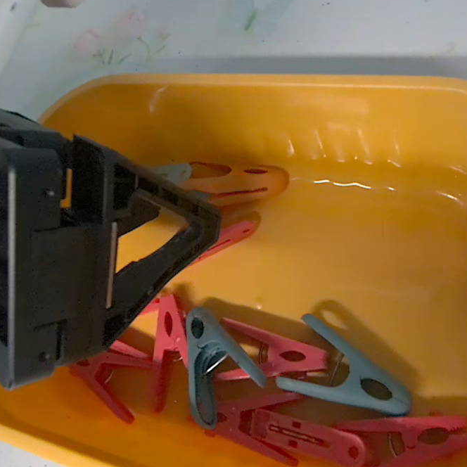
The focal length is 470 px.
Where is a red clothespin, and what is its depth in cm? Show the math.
Location: (318, 440)
Edge pixels: (251, 421), (367, 456)
Size in the image = √((367 − 251)² + (456 − 421)²) = 121 px
Real size ≈ 5.3 cm
Depth = focal length × real size ÷ size in the image = 470 × 5.3 ÷ 121 = 20.6 cm
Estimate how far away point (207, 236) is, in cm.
20.1
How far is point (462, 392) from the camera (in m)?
0.209
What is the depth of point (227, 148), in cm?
25.6
